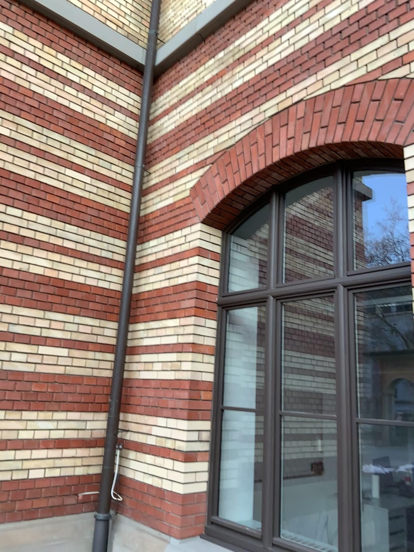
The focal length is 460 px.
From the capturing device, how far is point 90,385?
12.6ft

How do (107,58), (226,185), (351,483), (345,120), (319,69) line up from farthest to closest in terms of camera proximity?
(107,58) > (226,185) > (319,69) > (345,120) > (351,483)

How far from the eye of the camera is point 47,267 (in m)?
3.81

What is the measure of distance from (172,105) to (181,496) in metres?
3.43

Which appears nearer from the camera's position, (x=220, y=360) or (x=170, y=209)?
(x=220, y=360)

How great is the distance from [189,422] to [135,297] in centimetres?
122

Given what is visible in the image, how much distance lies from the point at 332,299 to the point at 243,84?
6.23ft

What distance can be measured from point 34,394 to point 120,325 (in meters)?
0.88

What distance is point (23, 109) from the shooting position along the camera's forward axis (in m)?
3.86

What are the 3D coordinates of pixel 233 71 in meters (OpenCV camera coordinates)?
(0.22, -1.65, 3.81)

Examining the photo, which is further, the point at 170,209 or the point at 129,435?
the point at 170,209

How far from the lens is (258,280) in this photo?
390cm

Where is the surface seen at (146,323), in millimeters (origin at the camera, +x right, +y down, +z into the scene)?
(-507, 454, 3910)

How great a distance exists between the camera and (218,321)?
3.68 meters

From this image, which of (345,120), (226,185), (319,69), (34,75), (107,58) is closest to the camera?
(345,120)

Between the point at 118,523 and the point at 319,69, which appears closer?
the point at 319,69

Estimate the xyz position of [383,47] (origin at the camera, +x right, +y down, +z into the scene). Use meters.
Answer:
(1.05, -1.32, 2.71)

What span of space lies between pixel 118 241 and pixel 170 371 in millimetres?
1333

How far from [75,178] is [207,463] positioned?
2624mm

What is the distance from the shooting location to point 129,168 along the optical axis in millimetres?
4480

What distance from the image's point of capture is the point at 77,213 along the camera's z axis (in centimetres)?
407

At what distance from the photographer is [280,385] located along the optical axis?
3.21m

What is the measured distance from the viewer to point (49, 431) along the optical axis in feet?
11.8
